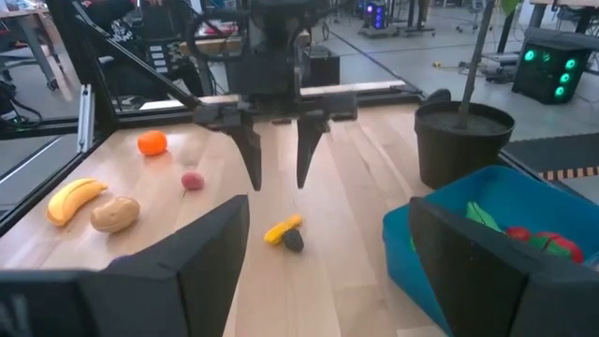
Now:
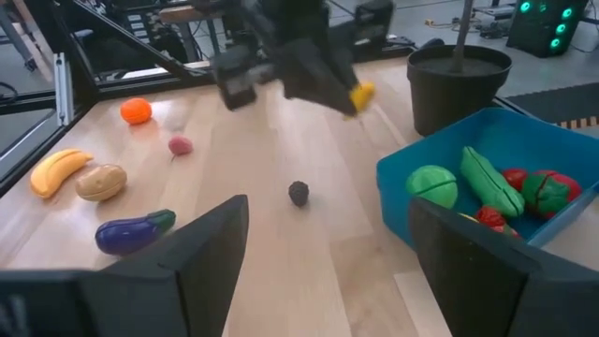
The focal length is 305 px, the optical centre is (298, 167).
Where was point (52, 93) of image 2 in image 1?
[75, 120]
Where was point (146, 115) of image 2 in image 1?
[161, 148]
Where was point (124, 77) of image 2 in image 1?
[143, 107]
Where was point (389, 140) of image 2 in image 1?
[395, 189]
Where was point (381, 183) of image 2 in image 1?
[386, 236]
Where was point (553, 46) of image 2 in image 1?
[558, 94]
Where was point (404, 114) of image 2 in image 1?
[410, 163]
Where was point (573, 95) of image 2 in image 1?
[578, 143]
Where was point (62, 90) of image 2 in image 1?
[85, 118]
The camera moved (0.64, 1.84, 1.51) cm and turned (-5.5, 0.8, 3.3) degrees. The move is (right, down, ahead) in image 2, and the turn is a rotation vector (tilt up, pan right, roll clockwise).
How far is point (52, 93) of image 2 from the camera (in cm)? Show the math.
Same point in image 1: (75, 120)
Lens distortion: small
Without the rotation = (75, 120) rotated by (5.5, -0.8, -3.3) degrees = (61, 102)
Disparity in x = 61 − 52 = 9 px, too small to triangulate
Depth by eye ≈ 69.3 cm
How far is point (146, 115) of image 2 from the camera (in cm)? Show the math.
Same point in image 1: (161, 148)
Lens distortion: small
Without the rotation = (161, 148) rotated by (5.5, -0.8, -3.3) degrees = (153, 126)
Disparity in y = 126 − 115 = 11 px
Pixels from centre = 126 − 167 = -41 px
Depth = (focal length × move down − pixels from centre × move ahead) / disparity = (305 × 1.84 − (-41) × 1.51) / 11 = (561.2 − (-61.91)) / 11 = 623.11 / 11 = 56.6 cm
